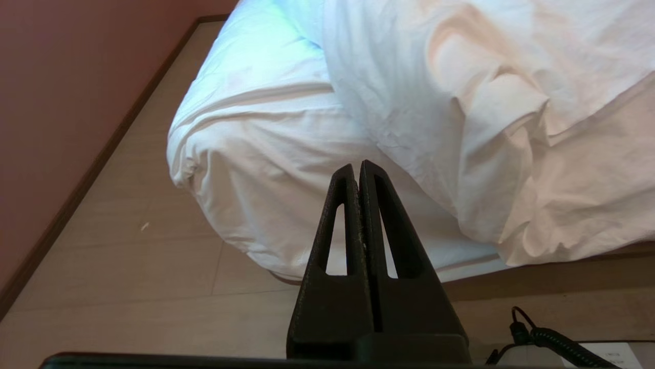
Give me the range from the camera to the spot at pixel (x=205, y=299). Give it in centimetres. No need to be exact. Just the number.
85

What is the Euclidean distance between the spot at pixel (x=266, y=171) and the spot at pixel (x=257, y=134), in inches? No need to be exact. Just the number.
2

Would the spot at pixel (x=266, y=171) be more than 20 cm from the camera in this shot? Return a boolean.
true

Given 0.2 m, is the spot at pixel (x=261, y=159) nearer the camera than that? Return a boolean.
false

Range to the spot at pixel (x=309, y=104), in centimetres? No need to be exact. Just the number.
36

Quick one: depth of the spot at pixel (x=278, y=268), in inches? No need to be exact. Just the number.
21

